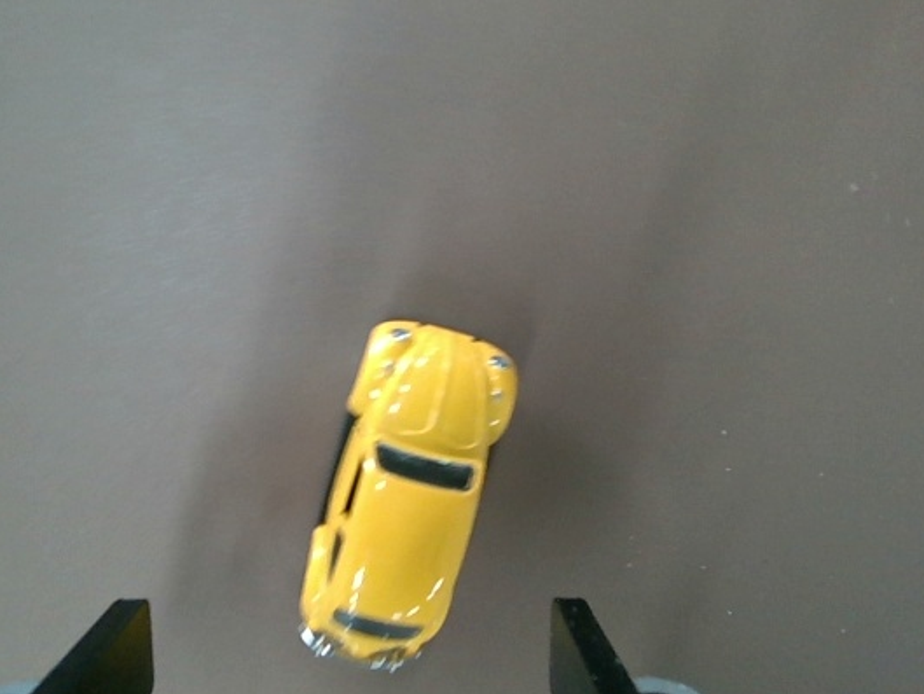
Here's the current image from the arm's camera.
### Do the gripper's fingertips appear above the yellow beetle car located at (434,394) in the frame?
No.

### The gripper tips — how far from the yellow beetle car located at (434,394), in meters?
Around 0.062 m.

